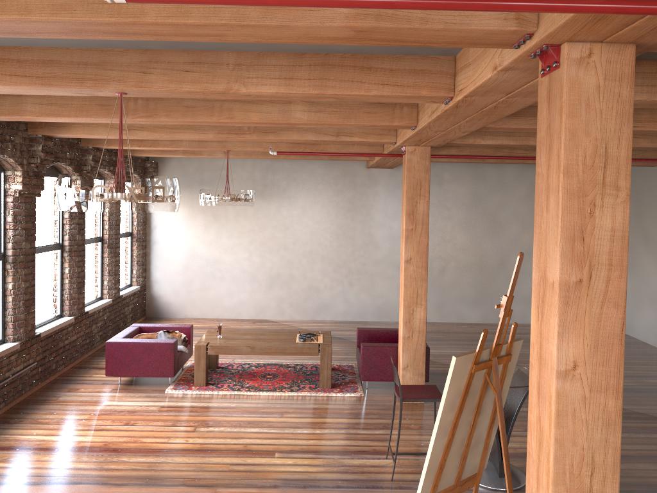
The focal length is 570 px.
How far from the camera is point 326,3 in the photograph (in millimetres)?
1755

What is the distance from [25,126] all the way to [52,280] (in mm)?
2291

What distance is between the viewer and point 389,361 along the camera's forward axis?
7150mm

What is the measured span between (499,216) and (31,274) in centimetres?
844

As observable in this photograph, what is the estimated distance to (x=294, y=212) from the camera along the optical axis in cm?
1142

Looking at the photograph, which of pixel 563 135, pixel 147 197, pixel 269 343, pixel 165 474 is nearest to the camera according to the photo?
pixel 563 135

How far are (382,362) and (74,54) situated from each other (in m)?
5.04

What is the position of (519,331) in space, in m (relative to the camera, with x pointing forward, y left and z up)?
(10.83, -3.64, -2.12)

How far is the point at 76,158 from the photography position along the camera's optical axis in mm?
8018

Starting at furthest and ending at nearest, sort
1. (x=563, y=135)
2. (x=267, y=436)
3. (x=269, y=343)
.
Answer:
(x=269, y=343) → (x=267, y=436) → (x=563, y=135)

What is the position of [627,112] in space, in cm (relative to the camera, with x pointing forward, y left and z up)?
(234, -123, 44)

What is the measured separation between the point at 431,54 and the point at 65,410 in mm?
5536

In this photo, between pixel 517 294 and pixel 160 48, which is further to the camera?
pixel 517 294

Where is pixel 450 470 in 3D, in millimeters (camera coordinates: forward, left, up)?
(3498, -748, -1542)

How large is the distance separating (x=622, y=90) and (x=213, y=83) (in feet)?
8.09

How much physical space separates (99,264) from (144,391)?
312 centimetres

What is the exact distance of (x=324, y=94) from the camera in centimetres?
382

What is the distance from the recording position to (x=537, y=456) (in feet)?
8.32

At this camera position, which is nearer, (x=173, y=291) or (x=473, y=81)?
(x=473, y=81)

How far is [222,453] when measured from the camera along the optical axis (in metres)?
5.39

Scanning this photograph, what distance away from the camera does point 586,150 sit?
2.34 meters

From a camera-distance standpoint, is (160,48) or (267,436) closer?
(160,48)

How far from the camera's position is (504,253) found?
452 inches
